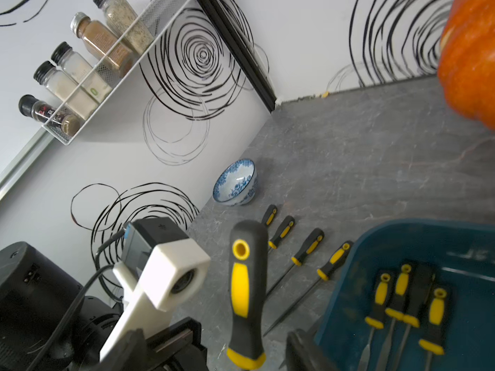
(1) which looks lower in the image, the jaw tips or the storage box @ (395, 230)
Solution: the jaw tips
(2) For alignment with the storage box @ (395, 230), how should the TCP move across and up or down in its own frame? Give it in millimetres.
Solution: 188 millimetres to the right, 43 millimetres down
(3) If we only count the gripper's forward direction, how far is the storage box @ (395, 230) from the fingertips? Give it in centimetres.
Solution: 15.0 centimetres
